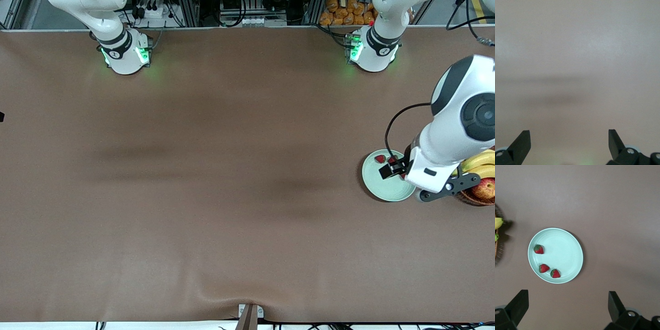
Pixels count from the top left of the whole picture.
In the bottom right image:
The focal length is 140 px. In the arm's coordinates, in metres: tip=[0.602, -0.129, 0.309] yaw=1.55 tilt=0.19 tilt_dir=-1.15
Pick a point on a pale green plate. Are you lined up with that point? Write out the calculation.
Pale green plate: at (567, 244)
Going straight down, the gripper lands at: (589, 250)
Error right in the picture ≈ -0.074 m
Error up in the picture ≈ 0.020 m
Picture right, in the arm's axes = (cos(yaw), sin(yaw)) = (cos(1.55), sin(1.55)) = (0.021, 1.000)
Picture up, in the arm's axes = (-sin(yaw), cos(yaw)) = (-1.000, 0.021)
Move = error right × picture right + error up × picture up = -0.074 × (0.021, 1.000) + 0.020 × (-1.000, 0.021) = (-0.022, -0.074) m
Target = tip + move = (0.602, -0.129) + (-0.022, -0.074) = (0.580, -0.203) m
Length of the move = √((-0.022)² + (-0.074)²) = 0.077 m
Lined up (within 0.02 m)? 0.077 ≥ 0.02, so no
